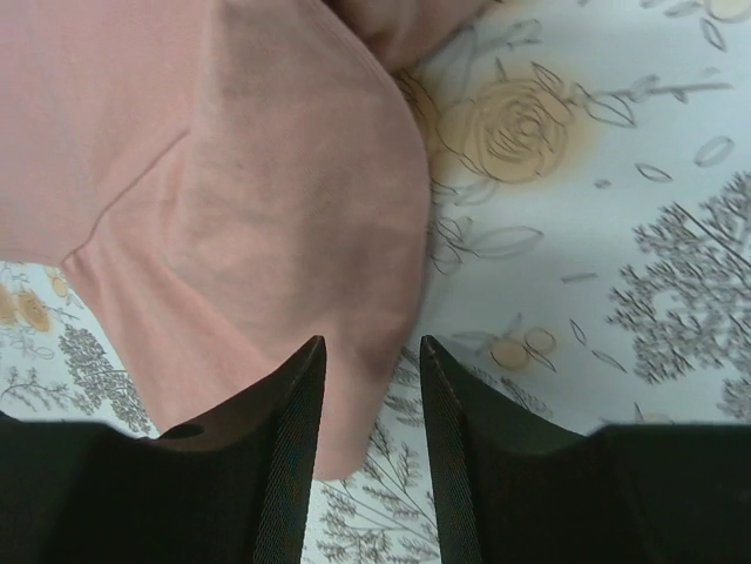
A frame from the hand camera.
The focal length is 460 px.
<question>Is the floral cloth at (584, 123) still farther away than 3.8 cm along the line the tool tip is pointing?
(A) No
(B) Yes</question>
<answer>A</answer>
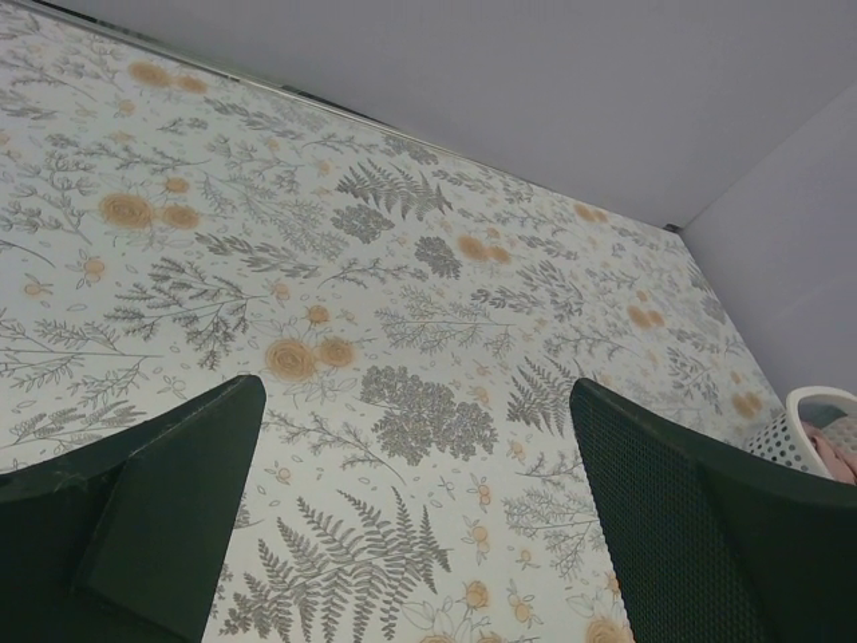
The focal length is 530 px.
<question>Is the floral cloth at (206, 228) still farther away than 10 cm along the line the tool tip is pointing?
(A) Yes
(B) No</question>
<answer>A</answer>
